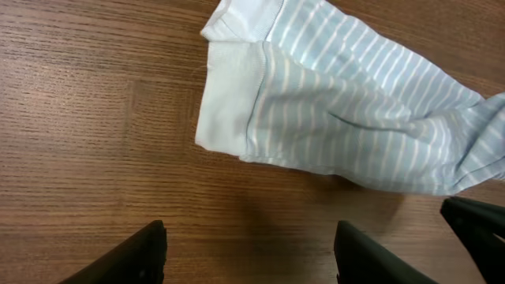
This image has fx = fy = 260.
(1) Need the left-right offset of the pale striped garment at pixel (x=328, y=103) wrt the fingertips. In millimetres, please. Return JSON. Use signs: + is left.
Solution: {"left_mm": -56}
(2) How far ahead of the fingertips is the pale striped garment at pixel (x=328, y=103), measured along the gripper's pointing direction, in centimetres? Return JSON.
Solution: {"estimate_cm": 10.9}
